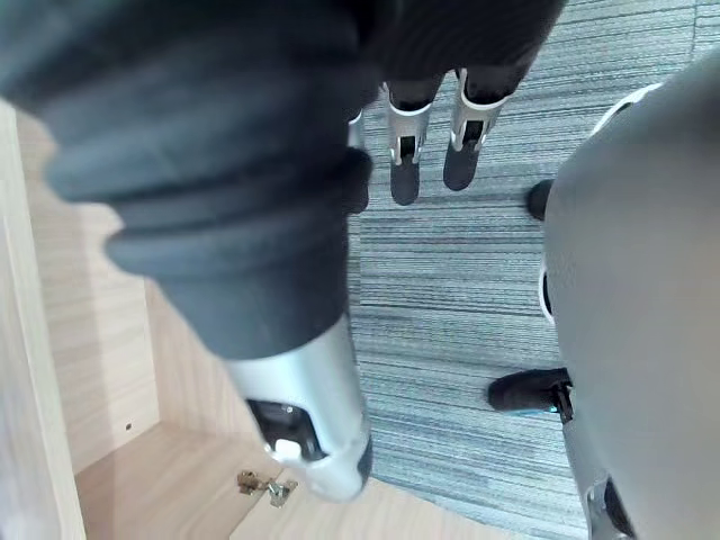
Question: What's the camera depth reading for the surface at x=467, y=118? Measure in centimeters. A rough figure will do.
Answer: Somewhere near 14 cm.

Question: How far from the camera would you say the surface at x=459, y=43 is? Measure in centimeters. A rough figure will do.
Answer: Roughly 6 cm from the viewpoint.

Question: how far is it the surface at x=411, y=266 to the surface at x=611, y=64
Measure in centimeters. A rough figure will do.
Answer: Approximately 40 cm.

